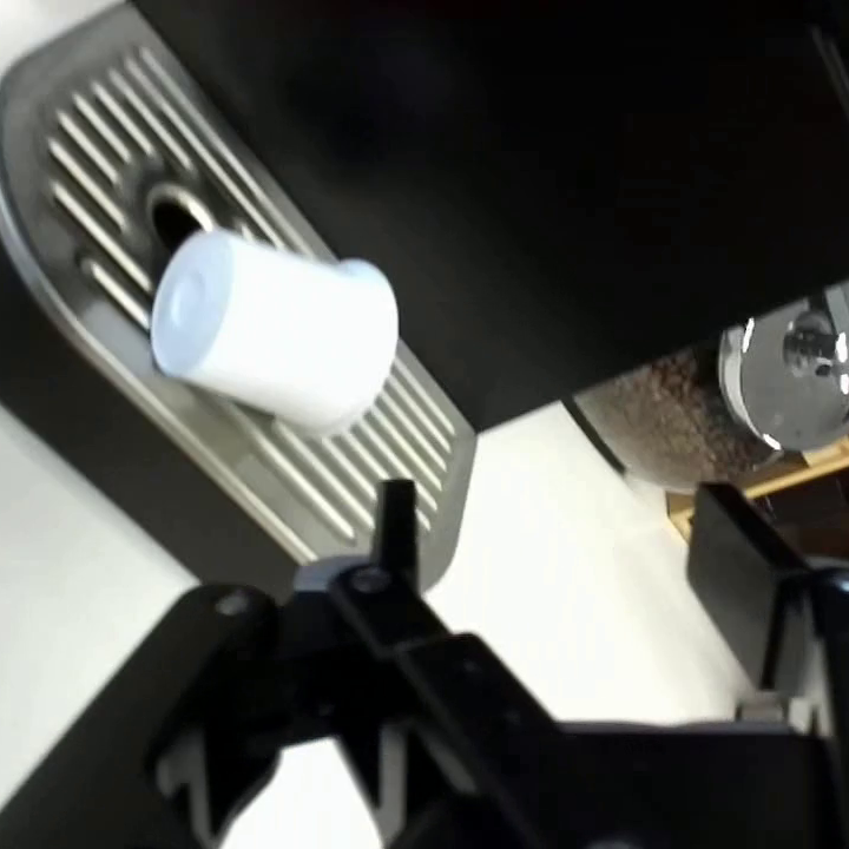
Judging by the image, how wide do you think the white coffee pod is?
A) 21 millimetres B) 11 millimetres C) 42 millimetres D) 6 millimetres
C
Which is the closer of the two, the bean jar or the white coffee pod?
A) the white coffee pod B) the bean jar
A
What depth would a depth sensor at the camera report for the coffeemaker?
A) 362 millimetres B) 88 millimetres C) 226 millimetres D) 141 millimetres
C
length the white coffee pod please
A) 32 millimetres B) 127 millimetres C) 64 millimetres
C
